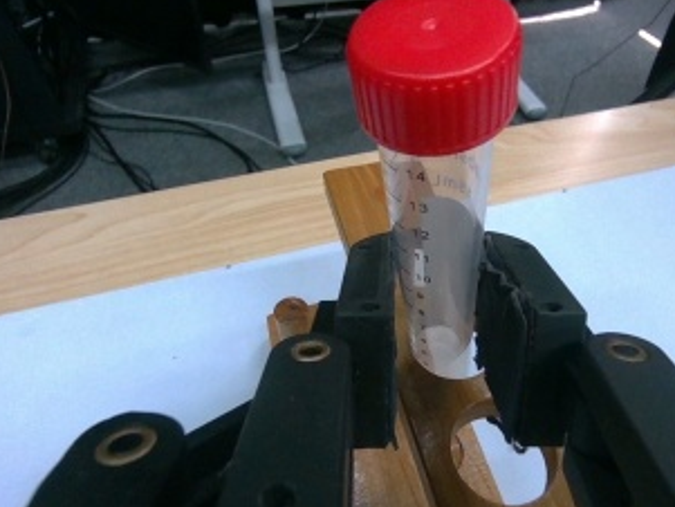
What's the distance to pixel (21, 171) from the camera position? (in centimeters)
~133.3 centimeters
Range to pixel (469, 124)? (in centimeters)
~6.0 centimeters
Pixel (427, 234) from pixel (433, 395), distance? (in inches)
~1.4 inches
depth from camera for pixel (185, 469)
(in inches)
~2.4 inches
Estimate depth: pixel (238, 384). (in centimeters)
~21.0 centimeters
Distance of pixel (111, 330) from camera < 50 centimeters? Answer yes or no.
yes
